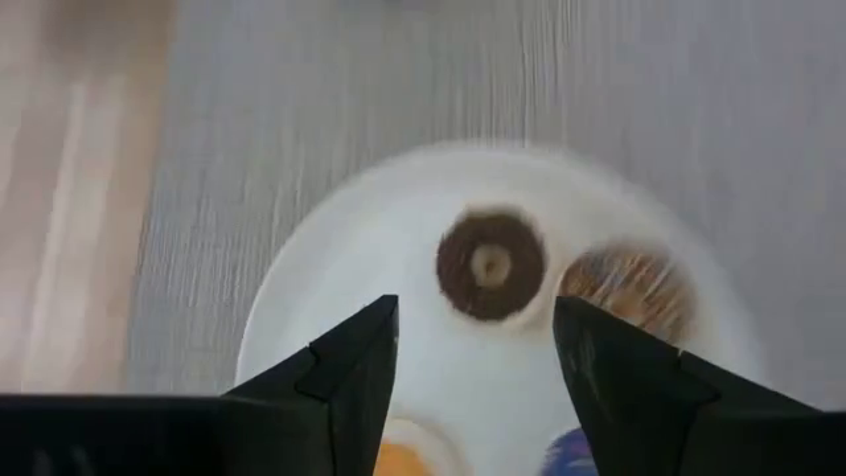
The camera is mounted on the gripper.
Q1. How far in the gripper's pointing direction does the dark brown donut at [491, 266] lie beyond the fingertips? (in cm) Answer in JSON.
A1. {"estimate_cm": 5.9}

Q2. Is it a move to the right to line the TCP up with the speckled donut at [628, 291]? Answer in JSON.
A2. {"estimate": true}

Q3. fingertips to the speckled donut at [628, 291], forward component along the gripper's axis only? (in cm) Answer in JSON.
A3. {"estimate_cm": 3.3}

Q4. Estimate the camera's range to the white plate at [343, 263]. (in cm) Answer in JSON.
A4. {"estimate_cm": 19.1}

Q5. quick check: the dark brown donut at [491, 266] left or right of the tool tip
Answer in JSON.
A5. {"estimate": "right"}

Q6. Estimate the left/right move needed to align the gripper with the white plate. (in cm) Answer in JSON. Use signs: + is left.
A6. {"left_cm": 4.8}

